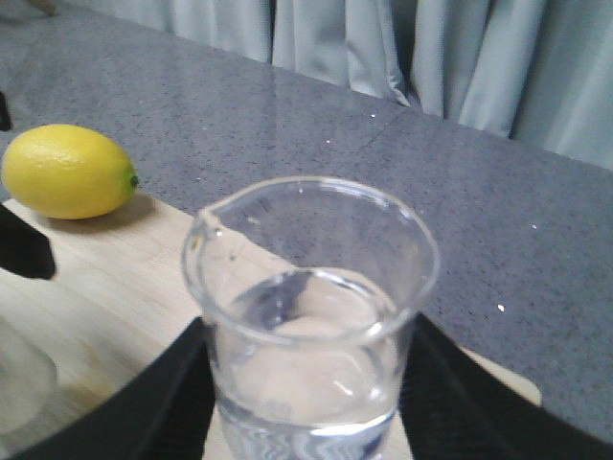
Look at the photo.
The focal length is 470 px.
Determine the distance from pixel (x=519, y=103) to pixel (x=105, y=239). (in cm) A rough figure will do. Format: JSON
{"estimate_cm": 44}
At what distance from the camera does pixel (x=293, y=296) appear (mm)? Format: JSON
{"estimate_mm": 134}
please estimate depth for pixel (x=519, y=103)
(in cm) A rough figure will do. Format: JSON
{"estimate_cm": 52}
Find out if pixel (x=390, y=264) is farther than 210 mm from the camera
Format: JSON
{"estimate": false}
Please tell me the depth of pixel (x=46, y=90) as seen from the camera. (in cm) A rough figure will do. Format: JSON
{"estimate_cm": 54}
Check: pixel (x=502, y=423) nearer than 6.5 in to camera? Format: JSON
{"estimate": true}
